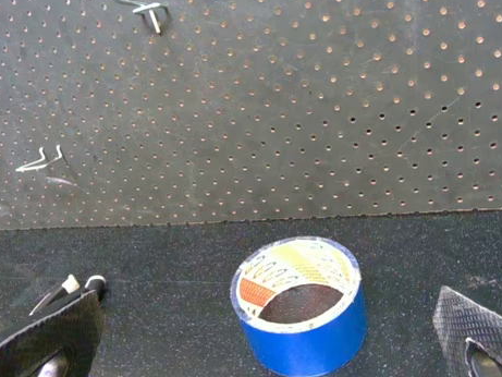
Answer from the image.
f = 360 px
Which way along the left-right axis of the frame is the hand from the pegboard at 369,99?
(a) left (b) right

a

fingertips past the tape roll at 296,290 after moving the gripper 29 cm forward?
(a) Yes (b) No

a

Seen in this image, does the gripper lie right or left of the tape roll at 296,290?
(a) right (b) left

b

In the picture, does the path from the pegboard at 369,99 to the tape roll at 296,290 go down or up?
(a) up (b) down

b

